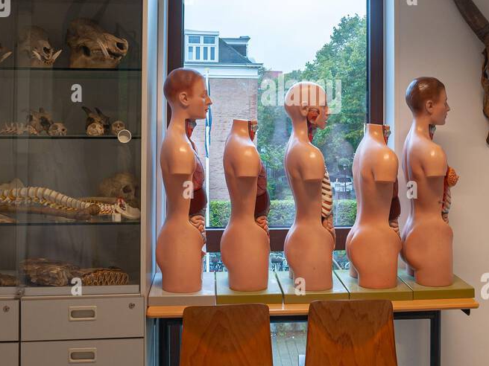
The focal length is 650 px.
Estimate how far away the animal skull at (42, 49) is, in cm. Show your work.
Edge pixels: (17, 49), (62, 49)
Physical size ≈ 18.0 cm
Size in the image = 62 - 17 = 45 px
Depth = focal length · physical size / size in the image = 650 · 18.0 / 45 = 260.0 cm
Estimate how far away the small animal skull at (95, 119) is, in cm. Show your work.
Edge pixels: (94, 108), (94, 136)
Physical size ≈ 11.8 cm
Size in the image = 136 - 108 = 28 px
Depth = focal length · physical size / size in the image = 650 · 11.8 / 28 = 273.9 cm
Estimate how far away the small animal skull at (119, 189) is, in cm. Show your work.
Edge pixels: (99, 189), (138, 189)
Physical size ≈ 16.1 cm
Size in the image = 138 - 99 = 39 px
Depth = focal length · physical size / size in the image = 650 · 16.1 / 39 = 268.3 cm
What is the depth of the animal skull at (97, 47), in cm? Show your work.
Edge pixels: (66, 43), (129, 44)
Physical size ≈ 26.0 cm
Size in the image = √((129 - 66)² + (44 - 43)²) = 63 px
Depth = focal length · physical size / size in the image = 650 · 26.0 / 63 = 268.3 cm
